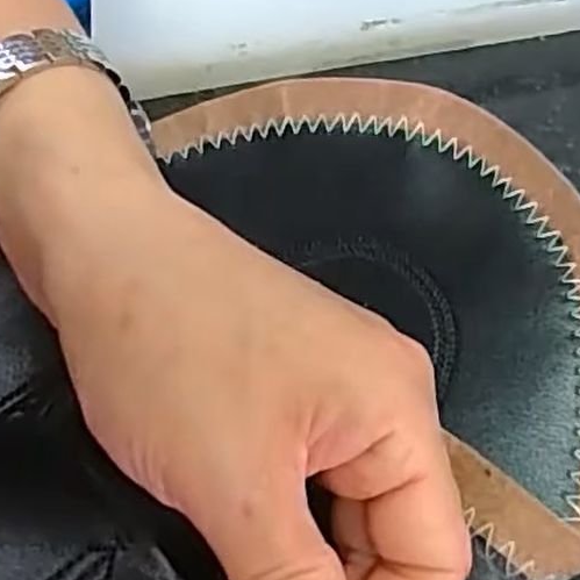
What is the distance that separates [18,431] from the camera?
24.5cm

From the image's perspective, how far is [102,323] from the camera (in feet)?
0.536

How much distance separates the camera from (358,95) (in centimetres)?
24.9

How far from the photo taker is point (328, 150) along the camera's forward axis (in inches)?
10.10

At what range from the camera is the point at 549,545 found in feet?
0.681

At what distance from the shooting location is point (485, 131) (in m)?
0.238

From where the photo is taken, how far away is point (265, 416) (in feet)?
0.531

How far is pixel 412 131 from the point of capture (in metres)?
0.244

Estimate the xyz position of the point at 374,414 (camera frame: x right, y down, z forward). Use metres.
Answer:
(0.017, 0.024, 0.166)

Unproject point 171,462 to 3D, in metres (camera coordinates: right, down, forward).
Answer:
(-0.021, 0.031, 0.162)

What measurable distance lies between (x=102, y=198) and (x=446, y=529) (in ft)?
0.324

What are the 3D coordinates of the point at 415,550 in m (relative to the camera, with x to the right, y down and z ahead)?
(0.026, 0.051, 0.171)

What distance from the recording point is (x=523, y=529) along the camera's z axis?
0.209 m

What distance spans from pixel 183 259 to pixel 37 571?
0.104 m
